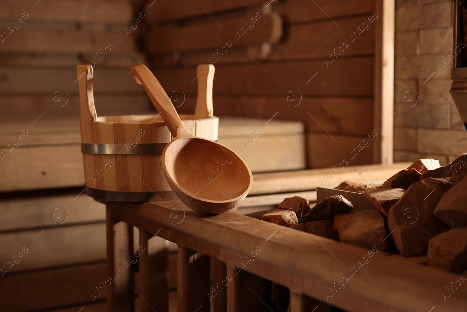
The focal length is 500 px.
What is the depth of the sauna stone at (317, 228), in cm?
116.3
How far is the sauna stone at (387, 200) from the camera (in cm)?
105.8
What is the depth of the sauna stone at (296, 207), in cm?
134.4
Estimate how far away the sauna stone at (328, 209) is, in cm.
116.9
